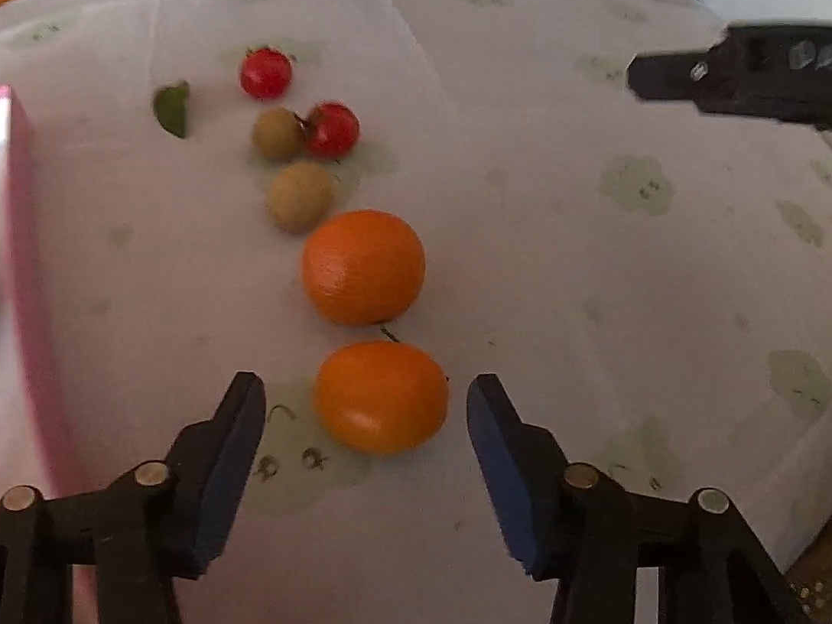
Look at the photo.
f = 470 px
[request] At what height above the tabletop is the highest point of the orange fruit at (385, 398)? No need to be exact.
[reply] approx. 0.03 meters
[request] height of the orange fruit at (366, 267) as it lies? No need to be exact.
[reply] approx. 0.04 meters
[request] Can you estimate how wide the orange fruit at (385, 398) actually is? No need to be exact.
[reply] approx. 0.04 meters
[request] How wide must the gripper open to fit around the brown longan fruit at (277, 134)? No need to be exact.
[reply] approx. 0.02 meters
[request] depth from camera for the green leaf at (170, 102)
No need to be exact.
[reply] approx. 0.22 meters
